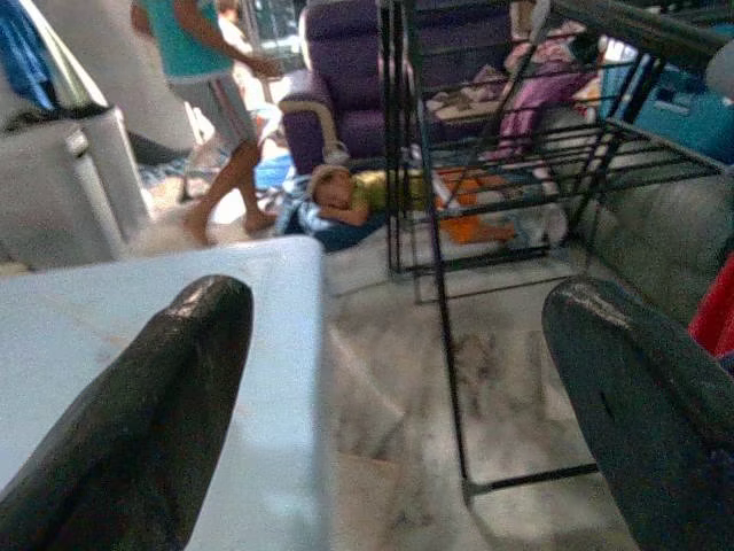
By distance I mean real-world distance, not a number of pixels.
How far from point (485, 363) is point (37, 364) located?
105.6 centimetres

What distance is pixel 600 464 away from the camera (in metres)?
0.084

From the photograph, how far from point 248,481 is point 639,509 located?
160mm

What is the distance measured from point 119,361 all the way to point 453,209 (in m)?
0.767

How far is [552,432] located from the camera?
1.008 metres

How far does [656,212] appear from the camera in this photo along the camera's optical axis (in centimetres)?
111.1

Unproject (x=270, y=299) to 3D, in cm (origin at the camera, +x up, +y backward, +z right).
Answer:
(-1.6, -30.5, -6.5)

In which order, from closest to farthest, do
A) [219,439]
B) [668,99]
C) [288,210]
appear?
[219,439]
[668,99]
[288,210]

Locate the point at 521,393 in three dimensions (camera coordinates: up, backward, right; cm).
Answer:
(-28.3, -110.7, 36.0)

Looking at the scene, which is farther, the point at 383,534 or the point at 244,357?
the point at 383,534

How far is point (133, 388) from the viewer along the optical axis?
62 millimetres

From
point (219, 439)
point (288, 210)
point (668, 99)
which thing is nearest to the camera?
point (219, 439)

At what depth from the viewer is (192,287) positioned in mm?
87

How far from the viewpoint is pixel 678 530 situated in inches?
2.56

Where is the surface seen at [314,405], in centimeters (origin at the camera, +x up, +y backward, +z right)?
(-6.4, -22.6, -2.7)

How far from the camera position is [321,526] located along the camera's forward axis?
17.6 cm

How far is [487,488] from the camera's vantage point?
869 millimetres

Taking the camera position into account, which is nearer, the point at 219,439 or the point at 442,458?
the point at 219,439

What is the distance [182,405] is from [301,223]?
4.999 ft

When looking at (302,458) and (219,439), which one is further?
(302,458)

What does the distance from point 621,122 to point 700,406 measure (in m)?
1.222

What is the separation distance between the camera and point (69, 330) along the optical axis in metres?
0.302

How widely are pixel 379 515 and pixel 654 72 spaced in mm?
1092
